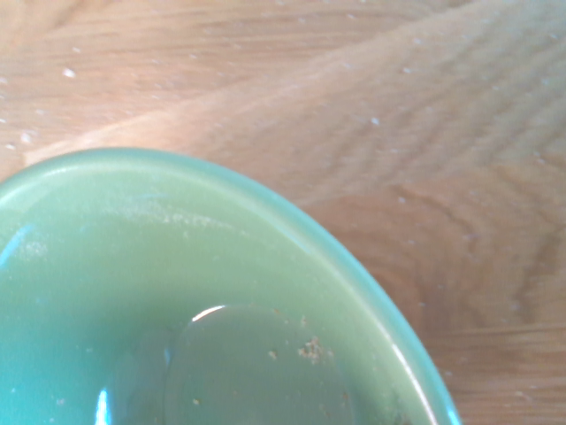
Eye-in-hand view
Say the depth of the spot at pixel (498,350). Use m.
0.169 meters
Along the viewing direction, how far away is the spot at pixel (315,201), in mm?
193 millimeters
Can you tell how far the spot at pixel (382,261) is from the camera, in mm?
183 millimeters
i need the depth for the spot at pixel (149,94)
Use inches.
8.7 inches
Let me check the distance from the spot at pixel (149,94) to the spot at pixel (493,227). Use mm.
142 millimeters
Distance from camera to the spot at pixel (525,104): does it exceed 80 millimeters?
Yes
